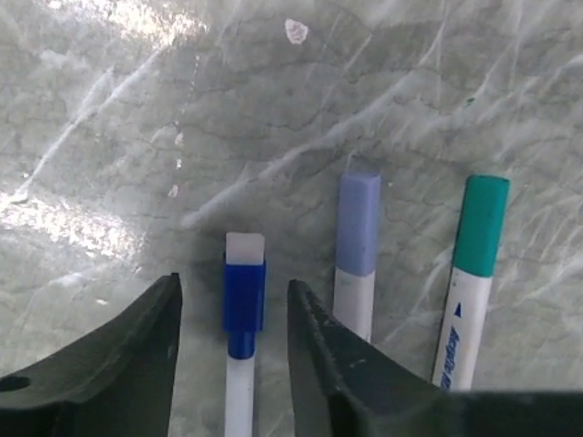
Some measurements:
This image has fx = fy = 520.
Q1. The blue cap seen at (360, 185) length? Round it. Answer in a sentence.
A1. At full length, the blue cap seen at (360, 185) measures close to 3 cm.

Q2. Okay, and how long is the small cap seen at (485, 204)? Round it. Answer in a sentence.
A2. The object referred to as the small cap seen at (485, 204) is roughly 3 cm long.

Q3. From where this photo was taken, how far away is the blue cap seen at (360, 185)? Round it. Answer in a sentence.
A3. Along the camera's viewing axis, the blue cap seen at (360, 185) is 16 cm out.

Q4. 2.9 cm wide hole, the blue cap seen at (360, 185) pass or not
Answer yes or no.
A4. Yes.

